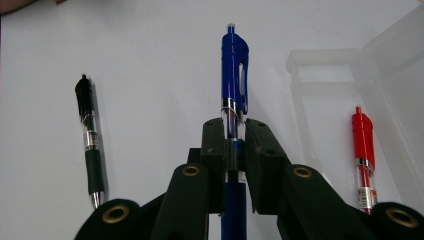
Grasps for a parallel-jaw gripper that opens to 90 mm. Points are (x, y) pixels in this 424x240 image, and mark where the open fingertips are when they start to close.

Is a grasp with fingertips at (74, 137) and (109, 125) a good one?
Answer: Yes

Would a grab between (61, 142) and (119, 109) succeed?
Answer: Yes

